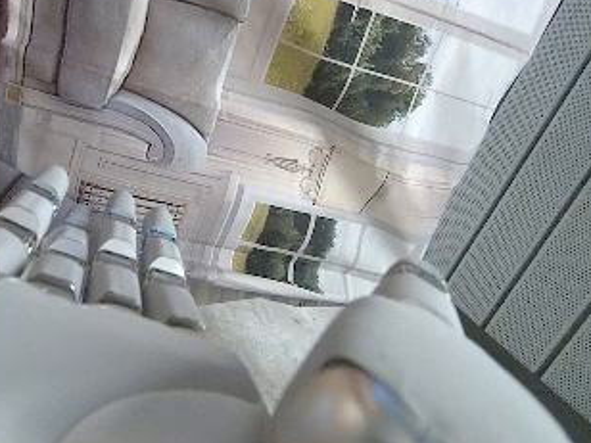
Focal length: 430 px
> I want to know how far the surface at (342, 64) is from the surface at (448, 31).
Roughly 17.6 centimetres in a straight line.
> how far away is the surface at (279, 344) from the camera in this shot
It's about 96.4 centimetres away.
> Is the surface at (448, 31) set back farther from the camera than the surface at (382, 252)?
No.
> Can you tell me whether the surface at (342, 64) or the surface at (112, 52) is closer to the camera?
The surface at (112, 52).
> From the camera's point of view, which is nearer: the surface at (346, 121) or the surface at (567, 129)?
I'd say the surface at (346, 121).
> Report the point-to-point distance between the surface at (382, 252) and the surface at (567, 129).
About 87.9 centimetres, straight-line.
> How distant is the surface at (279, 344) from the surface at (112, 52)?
The distance is about 65.2 centimetres.
